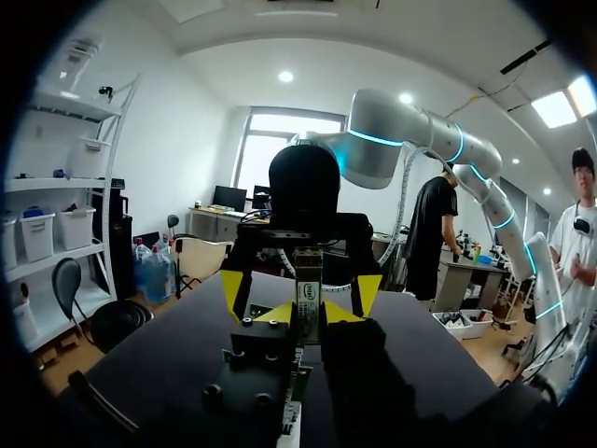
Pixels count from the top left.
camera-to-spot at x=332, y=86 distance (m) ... 2.02
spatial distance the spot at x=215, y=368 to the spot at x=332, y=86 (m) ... 2.74
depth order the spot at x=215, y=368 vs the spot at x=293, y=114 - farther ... spot at x=293, y=114
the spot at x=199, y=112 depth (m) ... 2.10
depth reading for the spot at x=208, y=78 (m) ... 1.87
